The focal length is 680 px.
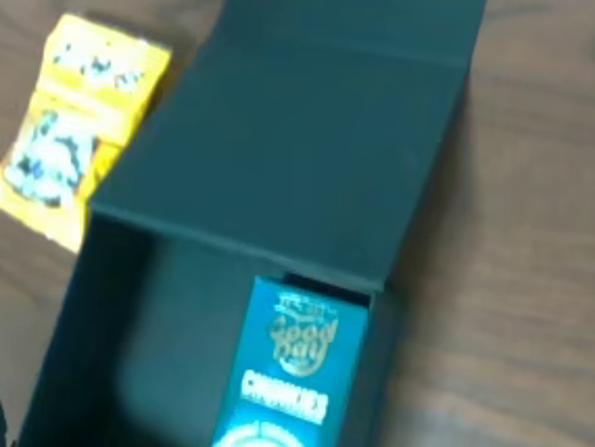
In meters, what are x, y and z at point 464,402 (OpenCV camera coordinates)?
(0.103, 0.109, 0.420)

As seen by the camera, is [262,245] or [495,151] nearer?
[262,245]

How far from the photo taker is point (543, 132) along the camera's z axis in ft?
1.412

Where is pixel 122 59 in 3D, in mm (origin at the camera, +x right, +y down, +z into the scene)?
(-133, -125, 515)

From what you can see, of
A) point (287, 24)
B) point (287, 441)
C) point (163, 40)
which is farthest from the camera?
point (163, 40)

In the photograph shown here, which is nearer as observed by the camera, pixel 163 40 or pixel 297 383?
pixel 297 383

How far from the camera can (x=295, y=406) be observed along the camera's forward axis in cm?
40.5

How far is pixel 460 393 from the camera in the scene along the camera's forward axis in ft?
1.382

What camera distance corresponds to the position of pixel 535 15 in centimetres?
44.6

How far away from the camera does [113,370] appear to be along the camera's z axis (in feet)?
1.620

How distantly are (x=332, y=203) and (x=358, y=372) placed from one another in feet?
0.322

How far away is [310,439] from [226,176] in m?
0.165

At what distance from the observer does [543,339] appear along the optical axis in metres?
0.410

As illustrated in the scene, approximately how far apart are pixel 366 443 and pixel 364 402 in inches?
1.60

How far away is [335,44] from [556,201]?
190 mm

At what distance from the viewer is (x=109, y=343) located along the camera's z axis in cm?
48.4

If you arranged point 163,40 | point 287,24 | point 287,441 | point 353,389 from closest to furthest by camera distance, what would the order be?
point 353,389, point 287,441, point 287,24, point 163,40

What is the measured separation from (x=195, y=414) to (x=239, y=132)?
194 millimetres

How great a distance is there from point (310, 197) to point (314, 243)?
0.108 feet

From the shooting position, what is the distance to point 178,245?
0.501m

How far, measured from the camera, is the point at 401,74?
1.500 feet

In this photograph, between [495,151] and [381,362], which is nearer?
[381,362]

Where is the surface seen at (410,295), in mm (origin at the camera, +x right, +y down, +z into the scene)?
(74, 46, 442)
